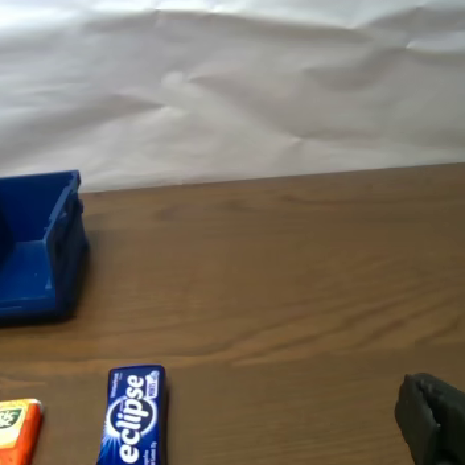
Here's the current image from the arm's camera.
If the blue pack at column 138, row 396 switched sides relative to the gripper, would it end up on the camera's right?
Yes.

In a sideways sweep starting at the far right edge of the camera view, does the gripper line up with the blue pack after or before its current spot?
After.

